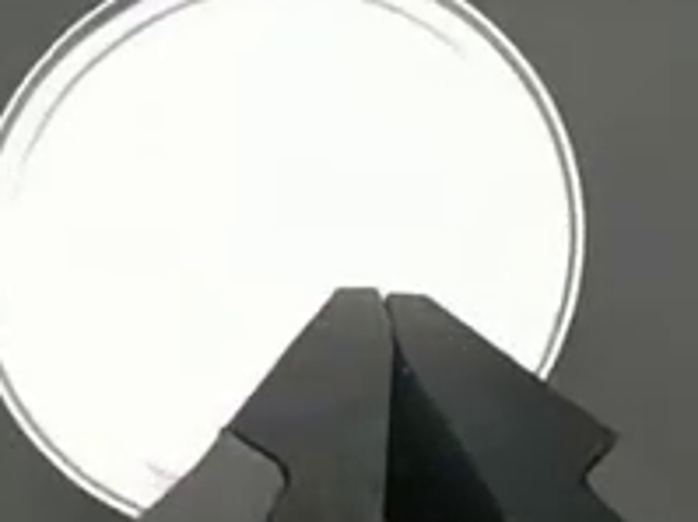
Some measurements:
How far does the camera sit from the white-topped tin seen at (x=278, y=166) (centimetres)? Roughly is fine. About 15 centimeters.
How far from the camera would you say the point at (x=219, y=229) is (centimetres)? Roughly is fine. Roughly 15 centimeters.
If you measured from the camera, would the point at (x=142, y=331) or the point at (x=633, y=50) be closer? It looks like the point at (x=142, y=331) is nearer.
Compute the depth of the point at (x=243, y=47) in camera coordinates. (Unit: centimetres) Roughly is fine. 16 centimeters from the camera.
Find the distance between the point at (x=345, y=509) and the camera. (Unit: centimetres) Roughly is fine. About 7 centimeters.
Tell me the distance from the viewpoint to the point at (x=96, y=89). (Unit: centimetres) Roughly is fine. The camera is 16 centimeters from the point at (x=96, y=89).
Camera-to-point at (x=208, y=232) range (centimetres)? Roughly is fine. I'd estimate 15 centimeters.
